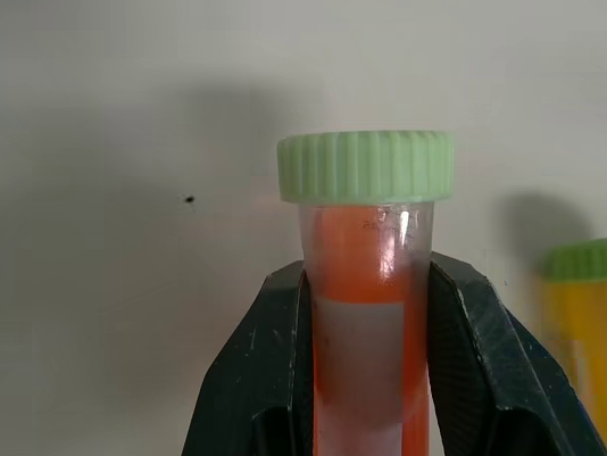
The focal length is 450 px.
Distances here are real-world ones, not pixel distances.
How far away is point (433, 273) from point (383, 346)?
0.67 inches

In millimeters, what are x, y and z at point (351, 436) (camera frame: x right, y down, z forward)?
(9, 40, 84)

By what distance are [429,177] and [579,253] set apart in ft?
0.270

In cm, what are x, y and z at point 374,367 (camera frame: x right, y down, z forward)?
(1.3, 2.6, 8.1)

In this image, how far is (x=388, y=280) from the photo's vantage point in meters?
0.080

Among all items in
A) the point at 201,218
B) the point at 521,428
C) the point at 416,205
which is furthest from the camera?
the point at 201,218

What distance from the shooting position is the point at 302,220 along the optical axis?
8.6 cm

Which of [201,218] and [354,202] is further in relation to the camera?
[201,218]

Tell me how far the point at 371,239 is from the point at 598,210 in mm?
116

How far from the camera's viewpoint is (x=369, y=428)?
0.083 meters

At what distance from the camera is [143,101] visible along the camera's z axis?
0.127m

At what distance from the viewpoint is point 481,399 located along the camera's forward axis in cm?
6.0

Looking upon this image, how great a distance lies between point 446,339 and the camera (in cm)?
7.5

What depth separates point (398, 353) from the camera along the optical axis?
8.2cm

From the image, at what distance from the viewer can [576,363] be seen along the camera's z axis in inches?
5.28

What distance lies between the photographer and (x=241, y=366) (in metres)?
0.065

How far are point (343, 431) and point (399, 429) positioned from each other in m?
0.011

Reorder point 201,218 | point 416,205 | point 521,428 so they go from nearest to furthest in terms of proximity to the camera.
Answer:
point 521,428
point 416,205
point 201,218

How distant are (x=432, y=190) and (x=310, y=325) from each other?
3.3cm

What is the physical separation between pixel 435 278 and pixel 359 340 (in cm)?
1.9

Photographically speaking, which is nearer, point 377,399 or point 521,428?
point 521,428

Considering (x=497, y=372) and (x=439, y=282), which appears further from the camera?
(x=439, y=282)

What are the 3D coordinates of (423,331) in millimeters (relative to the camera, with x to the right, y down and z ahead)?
(23, 20, 85)
